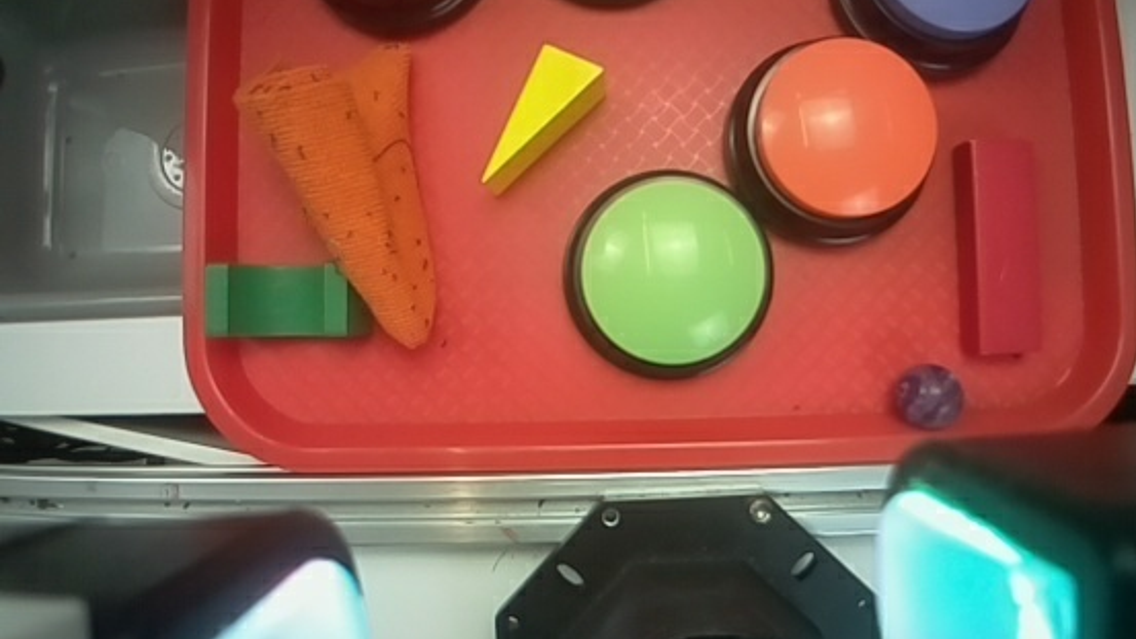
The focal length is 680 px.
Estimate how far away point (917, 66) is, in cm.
29.4
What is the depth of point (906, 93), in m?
0.26
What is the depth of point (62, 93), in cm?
29.2
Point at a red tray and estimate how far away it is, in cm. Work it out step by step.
Location: (508, 393)
Endpoints: (190, 139), (1126, 139)
Size in the image = 1126 − 190 = 936 px
Physical size ≈ 40.9 cm
Depth = focal length × physical size / size in the image = 680 × 40.9 / 936 = 29.7 cm
